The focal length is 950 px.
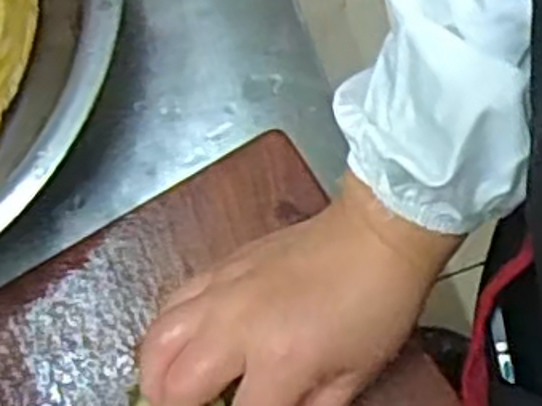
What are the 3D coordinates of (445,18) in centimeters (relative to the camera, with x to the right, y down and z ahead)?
(6.6, -7.0, 35.6)

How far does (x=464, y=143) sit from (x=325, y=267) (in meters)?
0.089

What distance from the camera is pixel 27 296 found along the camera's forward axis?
0.468 metres

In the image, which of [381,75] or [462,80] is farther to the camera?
[381,75]

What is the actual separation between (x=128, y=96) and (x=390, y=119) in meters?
0.190

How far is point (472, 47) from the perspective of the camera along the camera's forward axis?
1.131ft

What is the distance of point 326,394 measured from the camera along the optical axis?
1.349 feet

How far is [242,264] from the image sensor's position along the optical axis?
423mm

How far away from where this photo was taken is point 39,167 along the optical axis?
425 mm

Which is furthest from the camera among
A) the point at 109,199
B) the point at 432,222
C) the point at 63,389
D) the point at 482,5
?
the point at 109,199

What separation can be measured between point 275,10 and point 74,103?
0.497 ft

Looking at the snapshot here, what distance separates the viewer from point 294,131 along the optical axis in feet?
1.701

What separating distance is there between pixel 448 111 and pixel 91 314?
210 mm

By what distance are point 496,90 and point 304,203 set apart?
0.150 meters

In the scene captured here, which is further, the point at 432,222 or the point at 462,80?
the point at 432,222

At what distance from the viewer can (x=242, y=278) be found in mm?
414

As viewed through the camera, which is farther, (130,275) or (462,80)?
(130,275)

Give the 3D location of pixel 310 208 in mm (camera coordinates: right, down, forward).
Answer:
(20, 3, 468)

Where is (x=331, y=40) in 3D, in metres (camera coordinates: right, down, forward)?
(0.089, -0.237, 1.374)

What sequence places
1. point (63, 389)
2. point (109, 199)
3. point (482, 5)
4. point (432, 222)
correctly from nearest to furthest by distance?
point (482, 5) → point (432, 222) → point (63, 389) → point (109, 199)

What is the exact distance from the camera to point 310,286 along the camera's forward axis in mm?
396

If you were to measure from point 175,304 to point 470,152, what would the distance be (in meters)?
0.149

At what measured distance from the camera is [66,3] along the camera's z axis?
1.758 ft
